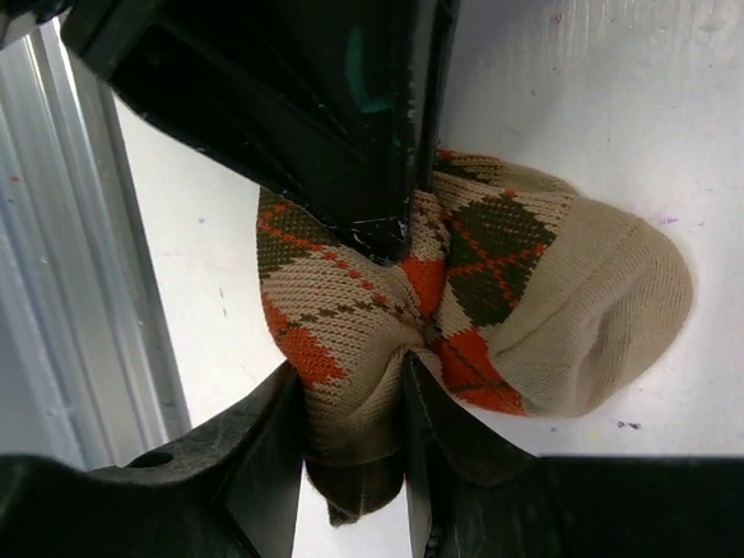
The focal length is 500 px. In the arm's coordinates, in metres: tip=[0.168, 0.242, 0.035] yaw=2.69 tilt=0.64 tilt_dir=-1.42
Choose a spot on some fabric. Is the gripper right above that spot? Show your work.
Fabric: at (535, 296)
Where the gripper would land: (388, 331)
Offset right in the picture ~ 0.049 m
Offset up in the picture ~ 0.028 m
Picture right, in the arm's axes = (cos(yaw), sin(yaw)) = (cos(2.69), sin(2.69)) = (-0.900, 0.436)
Picture up, in the arm's axes = (-sin(yaw), cos(yaw)) = (-0.436, -0.900)
Move = offset right * picture right + offset up * picture up = 0.049 * (-0.900, 0.436) + 0.028 * (-0.436, -0.900) = (-0.056, -0.004) m
New position = tip + move = (0.168, 0.242) + (-0.056, -0.004) = (0.112, 0.238) m
Length of the move = sqrt((-0.056)**2 + (-0.004)**2) = 0.056 m
Lined up (within 0.02 m)? 0.056 >= 0.02, so no
